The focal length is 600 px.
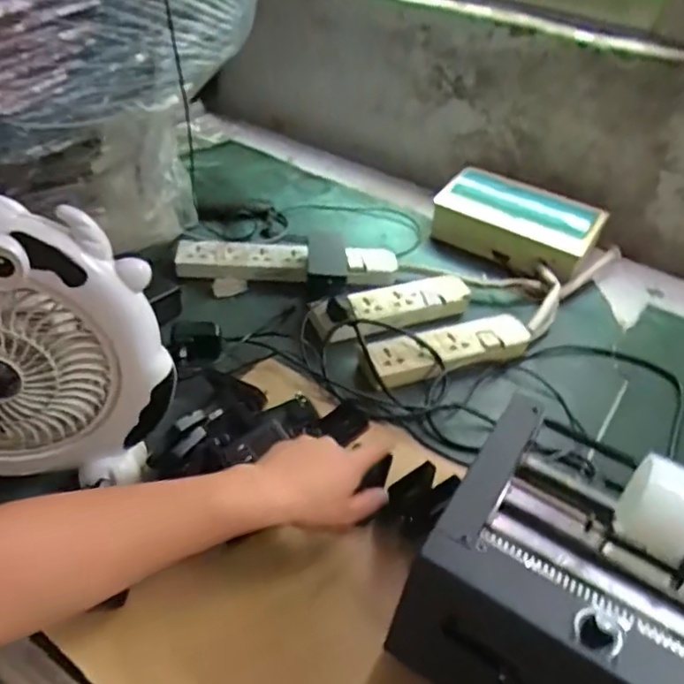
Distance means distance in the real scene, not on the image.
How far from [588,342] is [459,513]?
50.1 cm

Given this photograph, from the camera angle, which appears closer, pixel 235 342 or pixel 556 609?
pixel 556 609

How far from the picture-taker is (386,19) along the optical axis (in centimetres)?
106.0

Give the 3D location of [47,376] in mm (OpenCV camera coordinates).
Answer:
(-239, 28, 484)

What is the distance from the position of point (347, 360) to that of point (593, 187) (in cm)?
55.7

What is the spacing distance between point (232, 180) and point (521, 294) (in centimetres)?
54.3

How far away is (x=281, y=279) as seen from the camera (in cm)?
84.1

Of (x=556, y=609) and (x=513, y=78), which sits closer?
(x=556, y=609)

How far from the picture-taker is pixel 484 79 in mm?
1001

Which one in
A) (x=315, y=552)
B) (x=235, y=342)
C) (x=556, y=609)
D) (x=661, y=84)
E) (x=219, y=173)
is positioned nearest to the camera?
(x=556, y=609)

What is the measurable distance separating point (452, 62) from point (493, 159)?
0.178 metres

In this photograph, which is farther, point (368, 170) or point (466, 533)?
point (368, 170)

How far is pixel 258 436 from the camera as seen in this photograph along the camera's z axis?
1.874ft

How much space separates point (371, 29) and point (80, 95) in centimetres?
73.3

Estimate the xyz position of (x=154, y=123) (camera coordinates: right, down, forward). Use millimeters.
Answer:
(-197, -230, 627)

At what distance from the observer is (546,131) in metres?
0.997

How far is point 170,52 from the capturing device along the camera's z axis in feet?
1.966

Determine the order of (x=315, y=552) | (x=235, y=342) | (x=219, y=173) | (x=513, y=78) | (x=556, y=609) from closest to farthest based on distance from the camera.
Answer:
1. (x=556, y=609)
2. (x=315, y=552)
3. (x=235, y=342)
4. (x=513, y=78)
5. (x=219, y=173)

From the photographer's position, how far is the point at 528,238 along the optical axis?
2.912ft

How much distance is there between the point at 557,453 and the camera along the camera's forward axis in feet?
2.048

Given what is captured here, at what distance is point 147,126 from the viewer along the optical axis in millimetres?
627

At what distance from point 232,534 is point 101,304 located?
20.1 centimetres

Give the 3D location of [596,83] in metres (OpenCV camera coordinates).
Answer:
(0.388, -0.395, 0.910)
